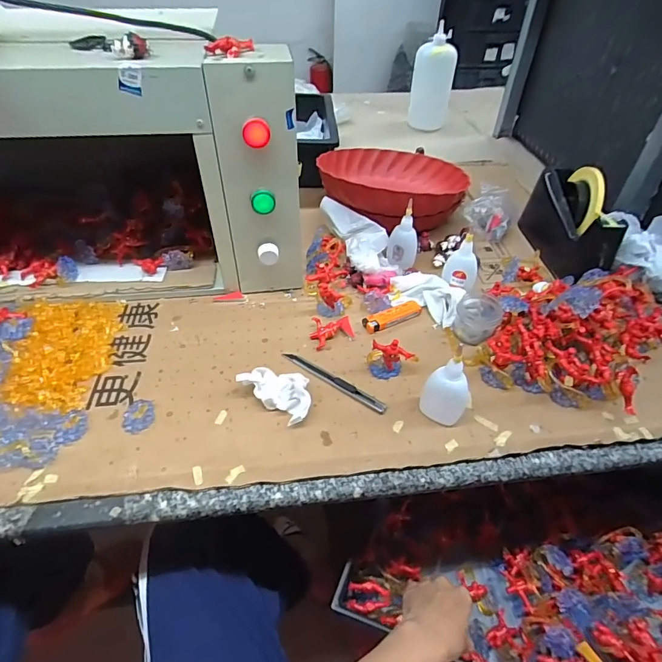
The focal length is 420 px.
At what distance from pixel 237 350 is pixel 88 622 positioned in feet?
2.759

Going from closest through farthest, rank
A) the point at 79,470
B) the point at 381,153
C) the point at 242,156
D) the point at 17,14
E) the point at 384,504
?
the point at 79,470, the point at 242,156, the point at 384,504, the point at 381,153, the point at 17,14

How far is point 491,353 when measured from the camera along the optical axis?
484 mm

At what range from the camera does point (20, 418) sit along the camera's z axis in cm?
42.2

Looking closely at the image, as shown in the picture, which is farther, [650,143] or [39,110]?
[650,143]

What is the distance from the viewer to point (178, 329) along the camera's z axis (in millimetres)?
540

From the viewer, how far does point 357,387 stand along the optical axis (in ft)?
1.558

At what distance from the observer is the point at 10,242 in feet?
1.994

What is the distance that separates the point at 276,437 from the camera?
0.429 m

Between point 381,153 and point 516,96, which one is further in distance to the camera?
point 516,96

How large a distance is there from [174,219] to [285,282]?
18.5cm

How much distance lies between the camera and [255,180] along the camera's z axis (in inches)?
18.65

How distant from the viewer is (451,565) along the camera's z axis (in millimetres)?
570

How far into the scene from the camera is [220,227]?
1.685 ft

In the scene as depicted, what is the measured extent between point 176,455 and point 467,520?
0.414 meters

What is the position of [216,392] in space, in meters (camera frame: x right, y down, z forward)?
(-0.128, 0.068, 0.467)

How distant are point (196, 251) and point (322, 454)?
14.03 inches

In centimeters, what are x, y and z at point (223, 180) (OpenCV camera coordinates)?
(-12.1, -16.9, 47.2)

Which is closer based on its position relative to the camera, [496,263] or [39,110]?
[39,110]

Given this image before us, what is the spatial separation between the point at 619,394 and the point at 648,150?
1.396ft

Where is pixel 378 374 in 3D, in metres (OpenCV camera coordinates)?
(0.055, 0.051, 0.486)

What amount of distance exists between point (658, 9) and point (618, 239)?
0.404 metres

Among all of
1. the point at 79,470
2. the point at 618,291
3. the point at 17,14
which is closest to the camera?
the point at 79,470
